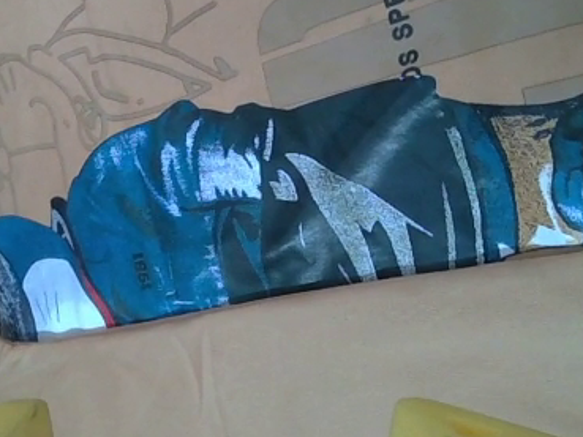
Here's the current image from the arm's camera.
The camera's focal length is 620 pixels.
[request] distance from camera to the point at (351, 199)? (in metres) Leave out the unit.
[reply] 0.203
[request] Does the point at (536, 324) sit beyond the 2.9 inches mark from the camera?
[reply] Yes.
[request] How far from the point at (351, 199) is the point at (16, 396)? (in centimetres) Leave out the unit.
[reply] 24.2
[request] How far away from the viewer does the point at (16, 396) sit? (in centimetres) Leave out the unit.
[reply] 33.4
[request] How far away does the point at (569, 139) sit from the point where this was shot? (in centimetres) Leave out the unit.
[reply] 16.8
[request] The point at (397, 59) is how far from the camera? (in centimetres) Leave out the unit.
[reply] 18.7
